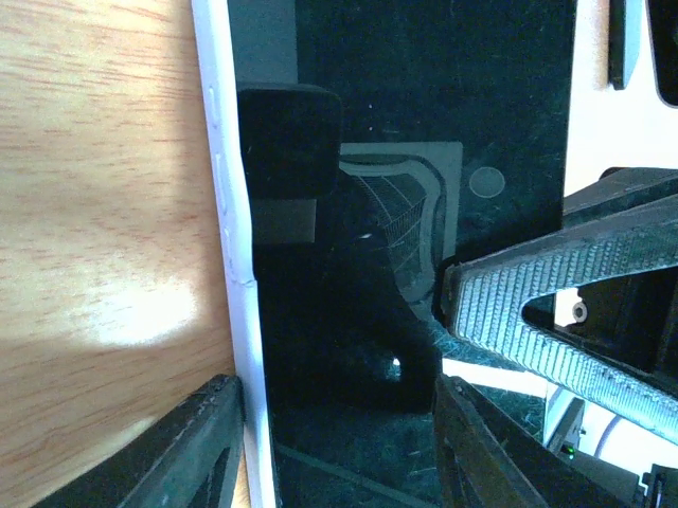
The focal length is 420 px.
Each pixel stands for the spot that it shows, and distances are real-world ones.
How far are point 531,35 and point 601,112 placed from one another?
1.064 ft

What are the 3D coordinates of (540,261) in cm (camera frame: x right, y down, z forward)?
(4.2, 0.2, 8.5)

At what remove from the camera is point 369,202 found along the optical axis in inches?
3.57

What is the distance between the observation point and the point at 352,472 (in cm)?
10.9

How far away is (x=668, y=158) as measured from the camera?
50.9 centimetres

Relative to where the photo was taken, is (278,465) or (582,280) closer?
(582,280)

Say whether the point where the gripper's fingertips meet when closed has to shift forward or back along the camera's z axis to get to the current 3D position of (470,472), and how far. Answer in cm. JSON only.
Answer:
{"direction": "back", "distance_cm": 2.1}

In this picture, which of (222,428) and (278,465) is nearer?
(222,428)

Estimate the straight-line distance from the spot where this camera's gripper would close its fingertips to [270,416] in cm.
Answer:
1.9

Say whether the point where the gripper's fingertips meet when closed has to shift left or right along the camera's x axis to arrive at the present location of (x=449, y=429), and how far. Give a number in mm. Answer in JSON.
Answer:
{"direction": "right", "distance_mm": 24}

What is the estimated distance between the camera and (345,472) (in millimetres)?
109

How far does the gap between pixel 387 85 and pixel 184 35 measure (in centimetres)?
4.0

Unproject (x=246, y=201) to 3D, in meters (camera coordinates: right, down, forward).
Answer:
(-0.018, -0.010, 0.085)

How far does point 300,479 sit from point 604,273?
0.089 metres

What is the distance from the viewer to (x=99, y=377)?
75mm

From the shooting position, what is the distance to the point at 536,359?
9.0cm

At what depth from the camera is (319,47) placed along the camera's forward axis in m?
0.083

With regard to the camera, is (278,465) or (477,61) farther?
(278,465)

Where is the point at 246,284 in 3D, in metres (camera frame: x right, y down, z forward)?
(-0.019, 0.007, 0.089)

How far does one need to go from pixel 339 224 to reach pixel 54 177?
0.174 ft

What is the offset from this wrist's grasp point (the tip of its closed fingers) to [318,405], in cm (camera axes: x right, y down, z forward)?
(-0.5, 0.5, 0.7)

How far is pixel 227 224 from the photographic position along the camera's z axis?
87 mm

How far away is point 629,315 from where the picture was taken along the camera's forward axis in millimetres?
115

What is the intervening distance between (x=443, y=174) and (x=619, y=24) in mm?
330

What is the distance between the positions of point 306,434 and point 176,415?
1.67 inches
